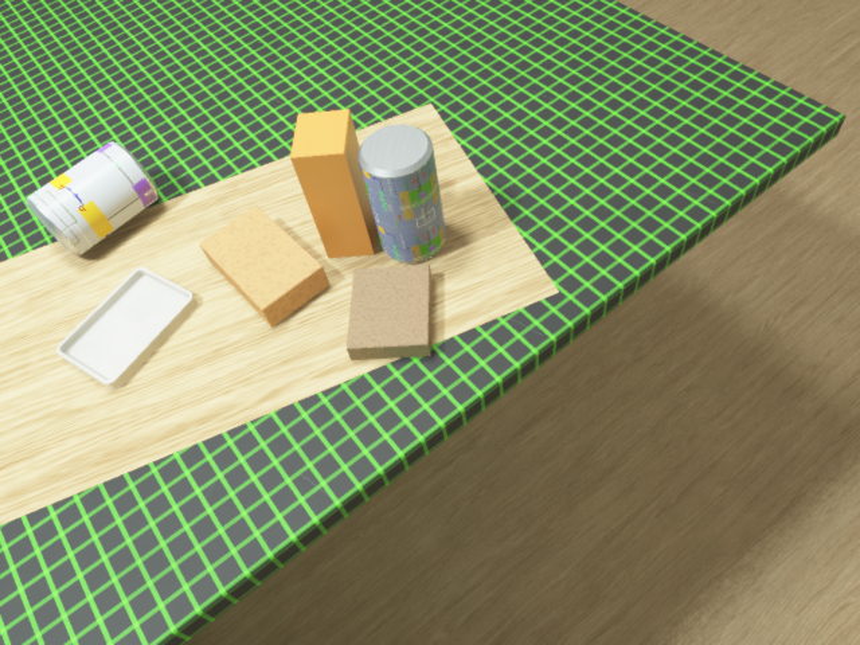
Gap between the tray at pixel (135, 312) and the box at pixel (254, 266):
1.4 inches
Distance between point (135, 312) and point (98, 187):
5.4 inches
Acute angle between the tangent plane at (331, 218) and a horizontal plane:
90°
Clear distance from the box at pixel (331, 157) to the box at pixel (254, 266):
0.7 inches
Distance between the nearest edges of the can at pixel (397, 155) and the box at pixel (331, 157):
0.3 inches
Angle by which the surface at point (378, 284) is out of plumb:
90°
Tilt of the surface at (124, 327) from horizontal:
0°
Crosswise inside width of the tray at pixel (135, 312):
3.0 inches
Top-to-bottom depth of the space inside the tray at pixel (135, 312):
0.4 inches
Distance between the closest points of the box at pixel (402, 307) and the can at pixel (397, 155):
0.7 inches
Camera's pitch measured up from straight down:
35°
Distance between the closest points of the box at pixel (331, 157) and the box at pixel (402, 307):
1.3 inches
